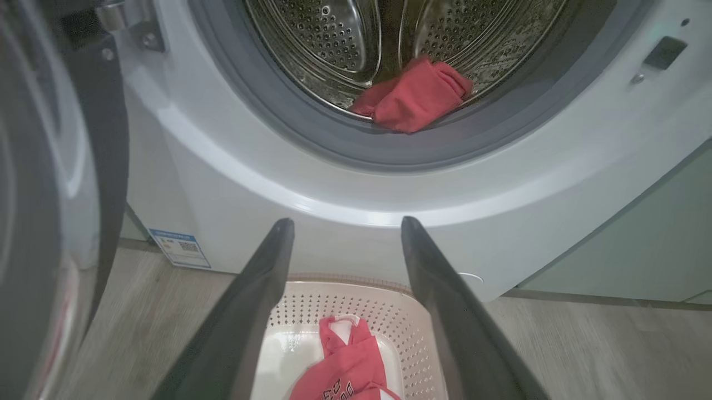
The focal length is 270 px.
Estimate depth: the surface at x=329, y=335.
45.9 cm.

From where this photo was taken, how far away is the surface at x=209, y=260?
47.1 cm.

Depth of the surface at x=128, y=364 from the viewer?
41.7 cm.

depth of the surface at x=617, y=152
26.7 cm.

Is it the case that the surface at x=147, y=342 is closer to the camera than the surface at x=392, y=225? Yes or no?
No.

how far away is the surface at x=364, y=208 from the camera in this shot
36.4 cm.

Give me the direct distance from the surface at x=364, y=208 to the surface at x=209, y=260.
30.1 cm.

